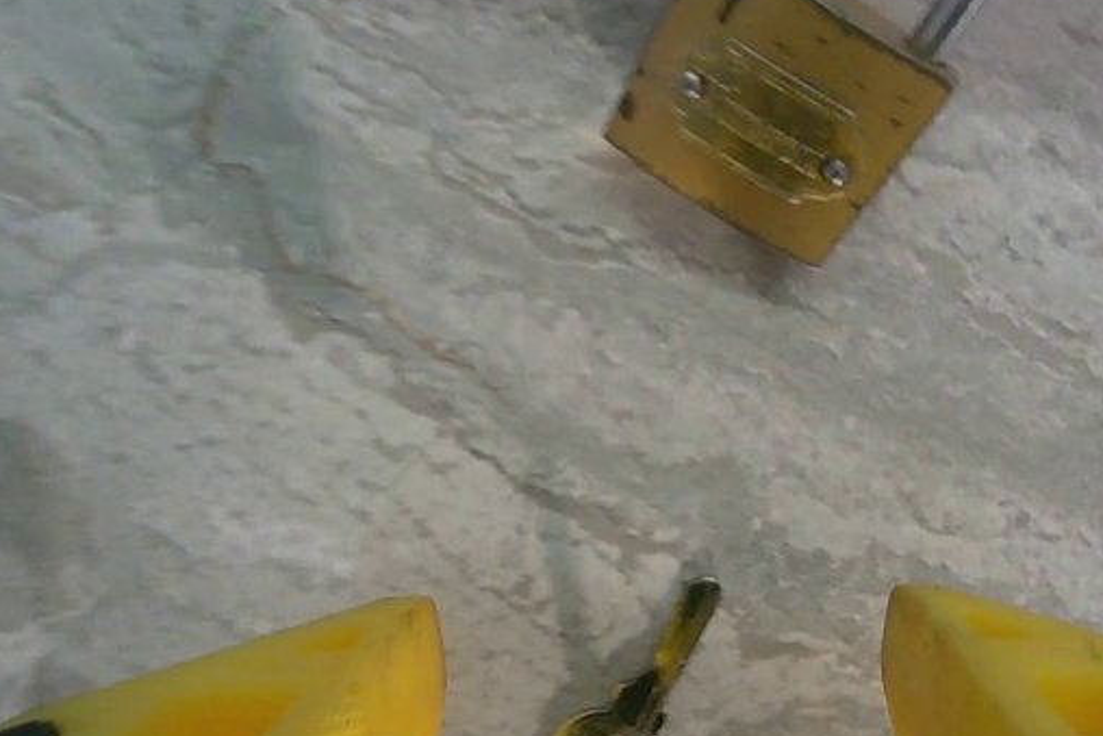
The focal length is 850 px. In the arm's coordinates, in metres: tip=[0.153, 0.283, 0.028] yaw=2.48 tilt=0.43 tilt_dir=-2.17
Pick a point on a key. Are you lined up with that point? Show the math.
Key: at (637, 732)
Spot straight below the gripper: (668, 592)
Error right in the picture: about -0.005 m
Error up in the picture: about -0.018 m
Picture right, in the arm's axes = (cos(yaw), sin(yaw)) = (cos(2.48), sin(2.48)) = (-0.789, 0.614)
Picture up, in the arm's axes = (-sin(yaw), cos(yaw)) = (-0.614, -0.789)
Move = error right * picture right + error up * picture up = -0.005 * (-0.789, 0.614) + (-0.018) * (-0.614, -0.789) = (0.015, 0.011) m
Target = tip + move = (0.153, 0.283) + (0.015, 0.011) = (0.168, 0.294) m
Length of the move = sqrt(0.015^2 + 0.011^2) = 0.019 m
Lined up (within 0.02 m)? 0.019 < 0.02, so yes
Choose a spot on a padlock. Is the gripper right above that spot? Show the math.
Padlock: at (778, 96)
Spot straight below the gripper: (668, 592)
Error right in the picture: about 0.012 m
Error up in the picture: about 0.058 m
Picture right, in the arm's axes = (cos(yaw), sin(yaw)) = (cos(2.48), sin(2.48)) = (-0.789, 0.614)
Picture up, in the arm's axes = (-sin(yaw), cos(yaw)) = (-0.614, -0.789)
Move = error right * picture right + error up * picture up = 0.012 * (-0.789, 0.614) + 0.058 * (-0.614, -0.789) = (-0.045, -0.038) m
Target = tip + move = (0.153, 0.283) + (-0.045, -0.038) = (0.108, 0.245) m
Length of the move = sqrt((-0.045)^2 + (-0.038)^2) = 0.059 m
Lined up (within 0.02 m)? 0.059 >= 0.02, so no
